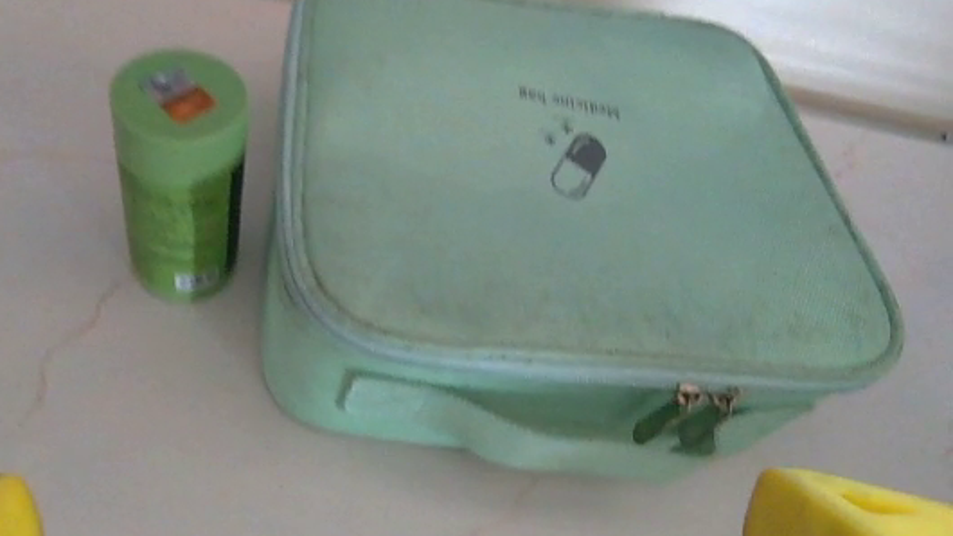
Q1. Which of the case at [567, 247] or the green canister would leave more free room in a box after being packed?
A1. The green canister

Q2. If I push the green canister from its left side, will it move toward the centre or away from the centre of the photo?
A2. Toward the centre

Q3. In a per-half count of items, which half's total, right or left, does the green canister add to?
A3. Left

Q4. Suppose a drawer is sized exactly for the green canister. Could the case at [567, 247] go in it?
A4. No

